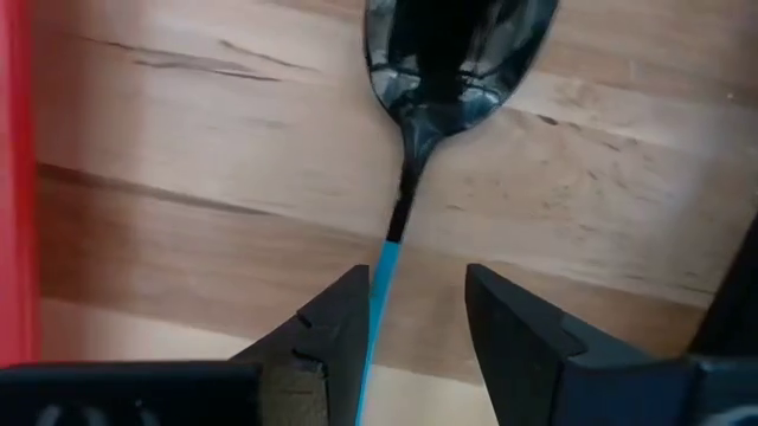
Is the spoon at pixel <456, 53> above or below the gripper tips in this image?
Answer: above
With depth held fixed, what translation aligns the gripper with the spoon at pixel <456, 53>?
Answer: 0.8 centimetres right and 5.9 centimetres up
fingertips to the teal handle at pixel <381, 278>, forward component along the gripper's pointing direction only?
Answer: approximately 1.0 centimetres
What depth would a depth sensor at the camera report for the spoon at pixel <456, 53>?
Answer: approximately 9.8 centimetres
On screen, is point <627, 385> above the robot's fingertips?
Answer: no
